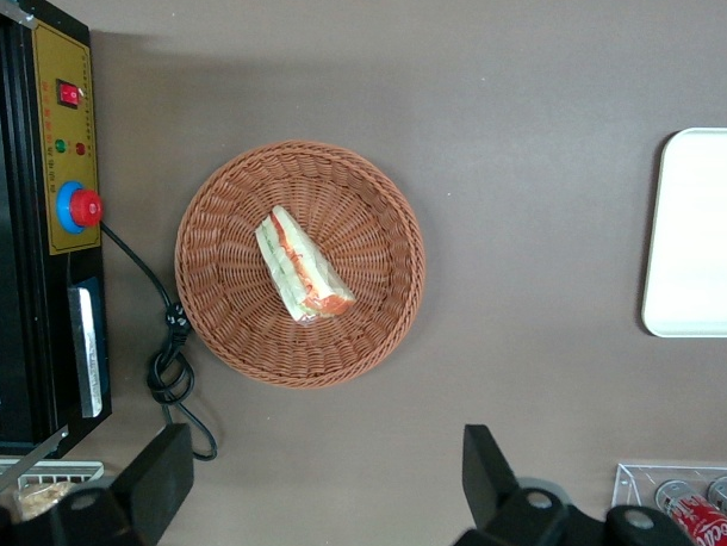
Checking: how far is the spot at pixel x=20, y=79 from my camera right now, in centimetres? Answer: 43.2 cm
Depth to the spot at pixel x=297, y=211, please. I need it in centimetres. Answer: 56.6 cm
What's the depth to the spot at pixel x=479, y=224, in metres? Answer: 0.589 m
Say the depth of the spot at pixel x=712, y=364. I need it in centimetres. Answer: 62.1 cm
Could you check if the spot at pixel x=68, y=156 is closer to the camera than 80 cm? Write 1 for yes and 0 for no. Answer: 1
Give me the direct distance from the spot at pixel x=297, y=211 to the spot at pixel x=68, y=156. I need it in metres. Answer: 0.253 m
